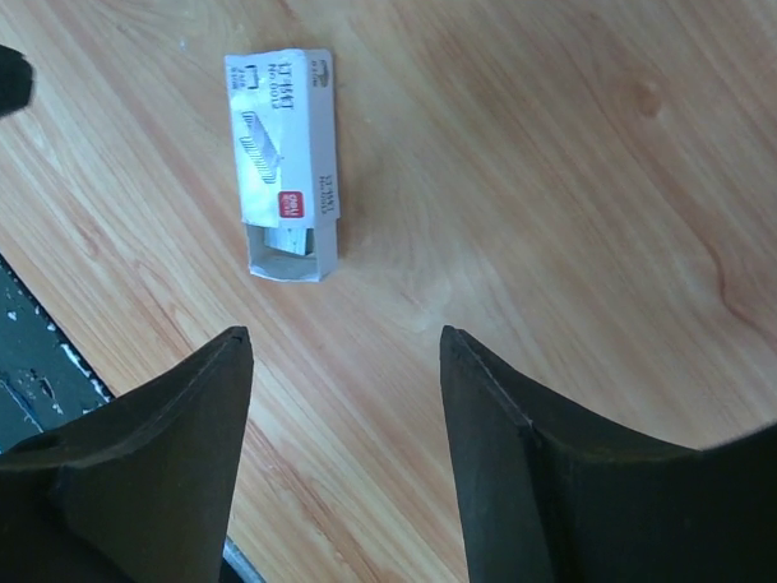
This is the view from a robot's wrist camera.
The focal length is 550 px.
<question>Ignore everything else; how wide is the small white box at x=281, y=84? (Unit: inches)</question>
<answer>about 1.3 inches</answer>
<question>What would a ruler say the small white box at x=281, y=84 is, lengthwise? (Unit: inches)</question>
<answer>about 2.8 inches</answer>
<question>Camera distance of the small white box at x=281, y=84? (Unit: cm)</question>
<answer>about 16.2 centimetres</answer>
